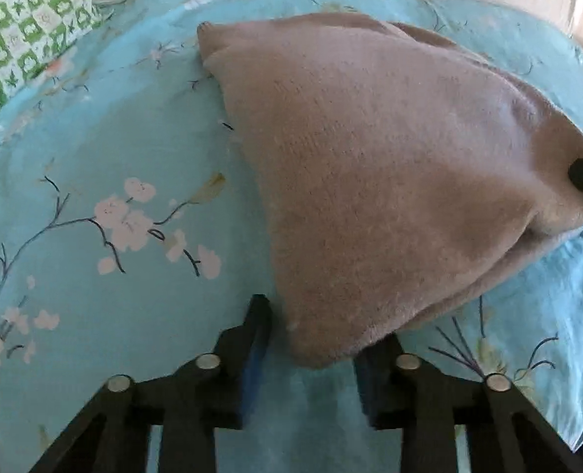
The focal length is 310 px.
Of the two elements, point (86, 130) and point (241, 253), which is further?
point (86, 130)

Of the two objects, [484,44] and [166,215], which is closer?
[166,215]

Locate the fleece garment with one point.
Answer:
(388, 171)

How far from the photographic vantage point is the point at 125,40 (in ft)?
1.03

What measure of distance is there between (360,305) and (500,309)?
0.09m

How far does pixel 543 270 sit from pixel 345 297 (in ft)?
0.46

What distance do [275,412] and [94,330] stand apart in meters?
0.09

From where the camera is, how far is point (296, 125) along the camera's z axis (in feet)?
0.43

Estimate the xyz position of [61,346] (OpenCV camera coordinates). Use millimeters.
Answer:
(-116, 56, 114)

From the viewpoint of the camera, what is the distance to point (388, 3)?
42.7cm

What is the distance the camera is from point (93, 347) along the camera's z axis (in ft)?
0.38

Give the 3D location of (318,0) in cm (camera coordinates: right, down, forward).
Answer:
(4.0, -39.6, 40.2)

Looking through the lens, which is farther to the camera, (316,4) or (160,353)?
(316,4)

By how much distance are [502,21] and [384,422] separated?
29.71 inches

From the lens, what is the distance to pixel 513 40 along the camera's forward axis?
37.5 centimetres

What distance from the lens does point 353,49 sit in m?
0.16

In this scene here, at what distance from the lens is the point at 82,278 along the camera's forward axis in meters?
0.14

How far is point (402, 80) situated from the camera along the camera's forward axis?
146 mm
